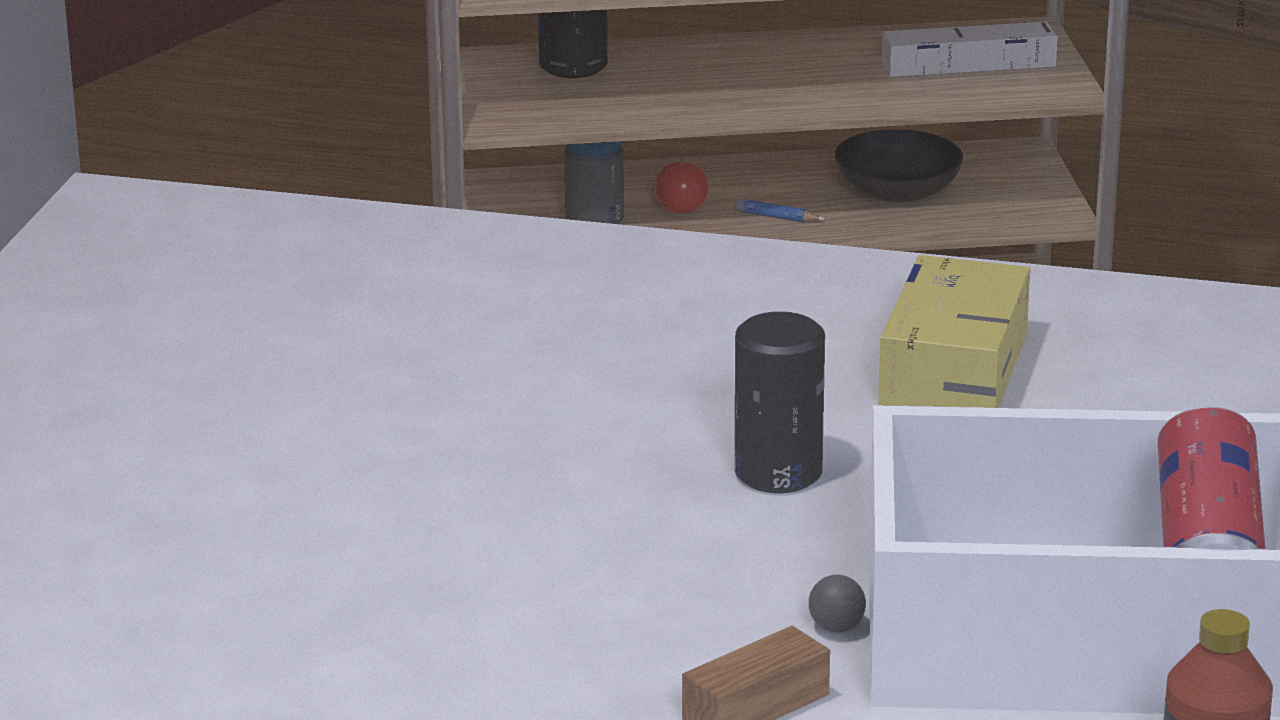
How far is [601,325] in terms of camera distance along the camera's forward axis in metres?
2.714

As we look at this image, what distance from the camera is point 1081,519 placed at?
7.721 ft

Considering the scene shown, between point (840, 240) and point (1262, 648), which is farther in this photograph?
point (840, 240)

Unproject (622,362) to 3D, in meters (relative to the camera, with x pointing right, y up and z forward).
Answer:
(-0.014, -0.002, 2.656)

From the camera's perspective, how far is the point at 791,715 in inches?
86.80

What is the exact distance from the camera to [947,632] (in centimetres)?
218.4

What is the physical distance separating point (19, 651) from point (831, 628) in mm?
557

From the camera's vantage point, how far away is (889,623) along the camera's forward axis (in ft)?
7.162

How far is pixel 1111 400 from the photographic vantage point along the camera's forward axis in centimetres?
259.3

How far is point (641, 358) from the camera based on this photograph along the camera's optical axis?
2662 mm

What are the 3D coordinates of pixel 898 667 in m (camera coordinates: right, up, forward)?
(0.171, -0.203, 2.198)

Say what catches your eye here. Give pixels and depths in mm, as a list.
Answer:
- ball [837, 603]: 2272 mm
- can [1210, 481]: 2186 mm

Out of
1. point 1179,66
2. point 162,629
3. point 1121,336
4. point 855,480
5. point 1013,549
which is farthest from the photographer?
point 1179,66

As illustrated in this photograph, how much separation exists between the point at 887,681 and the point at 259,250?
0.863m

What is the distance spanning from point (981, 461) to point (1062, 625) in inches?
7.62

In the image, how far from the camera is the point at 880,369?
8.433 feet

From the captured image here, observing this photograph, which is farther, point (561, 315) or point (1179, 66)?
point (1179, 66)

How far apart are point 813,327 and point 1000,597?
1.119ft
